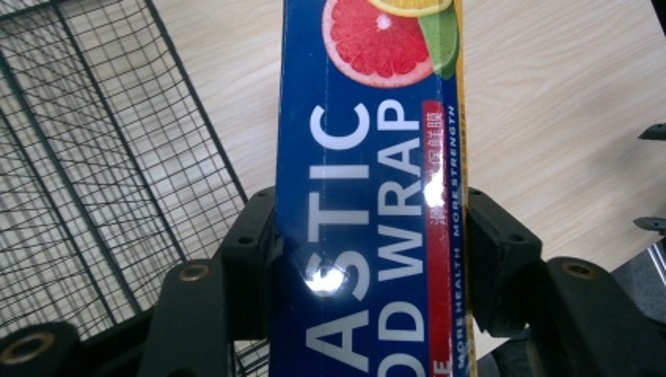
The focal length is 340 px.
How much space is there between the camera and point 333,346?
77 millimetres

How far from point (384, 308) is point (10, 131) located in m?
0.35

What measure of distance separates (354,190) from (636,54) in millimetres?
525

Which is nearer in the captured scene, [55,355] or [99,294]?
[55,355]

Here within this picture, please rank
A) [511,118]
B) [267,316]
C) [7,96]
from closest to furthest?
[267,316], [7,96], [511,118]

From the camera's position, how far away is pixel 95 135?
0.29 metres

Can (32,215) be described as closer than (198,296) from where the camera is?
No

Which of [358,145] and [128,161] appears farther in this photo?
[128,161]

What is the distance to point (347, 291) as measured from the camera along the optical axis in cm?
7.9

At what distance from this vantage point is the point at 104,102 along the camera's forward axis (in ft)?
0.97

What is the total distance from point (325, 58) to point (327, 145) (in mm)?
23

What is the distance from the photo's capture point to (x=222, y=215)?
315 mm

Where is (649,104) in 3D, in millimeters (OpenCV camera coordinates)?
(391, -104, 418)

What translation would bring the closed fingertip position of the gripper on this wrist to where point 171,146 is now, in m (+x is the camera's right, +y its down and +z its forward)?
(-0.155, -0.045, 0.193)

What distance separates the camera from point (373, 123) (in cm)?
8.4

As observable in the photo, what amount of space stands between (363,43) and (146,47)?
29.2cm

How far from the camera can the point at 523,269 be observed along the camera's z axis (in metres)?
0.07

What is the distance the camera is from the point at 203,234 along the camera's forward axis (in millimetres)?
311

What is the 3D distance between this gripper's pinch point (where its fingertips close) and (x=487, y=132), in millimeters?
312

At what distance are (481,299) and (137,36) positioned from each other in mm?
345

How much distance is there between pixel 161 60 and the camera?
30.6cm

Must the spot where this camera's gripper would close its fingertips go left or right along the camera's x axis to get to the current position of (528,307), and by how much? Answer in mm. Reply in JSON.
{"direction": "right", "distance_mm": 32}

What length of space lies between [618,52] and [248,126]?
1.470 ft

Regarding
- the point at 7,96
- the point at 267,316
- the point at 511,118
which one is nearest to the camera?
the point at 267,316

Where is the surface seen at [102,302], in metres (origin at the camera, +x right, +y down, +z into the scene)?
(-0.200, 0.099, 0.293)

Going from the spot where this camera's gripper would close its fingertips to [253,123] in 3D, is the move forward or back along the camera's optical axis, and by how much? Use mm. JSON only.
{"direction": "forward", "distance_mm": 208}

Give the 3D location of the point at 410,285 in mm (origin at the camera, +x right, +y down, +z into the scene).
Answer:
(18, 22, 78)
